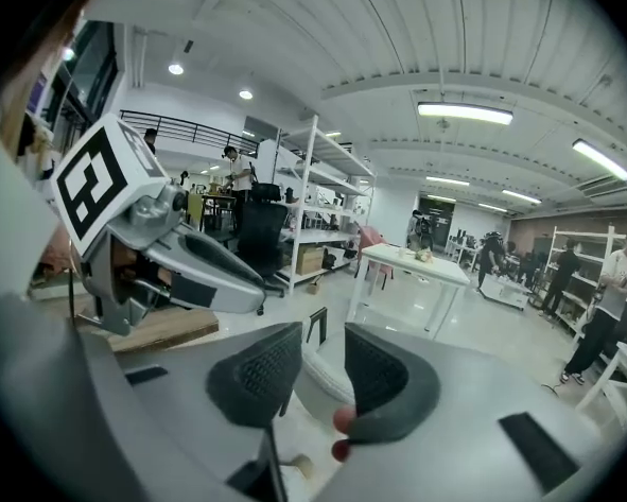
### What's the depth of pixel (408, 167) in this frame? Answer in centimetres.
Approx. 427.3 centimetres.

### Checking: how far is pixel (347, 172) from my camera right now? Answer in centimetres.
Approx. 301.5 centimetres.

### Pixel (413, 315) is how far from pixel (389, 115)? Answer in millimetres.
Approx. 3267 millimetres.

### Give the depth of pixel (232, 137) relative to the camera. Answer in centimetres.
Approx. 556.2 centimetres.

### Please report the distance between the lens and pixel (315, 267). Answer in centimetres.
Approx. 212.4 centimetres.

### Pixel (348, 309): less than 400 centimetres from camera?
Yes.

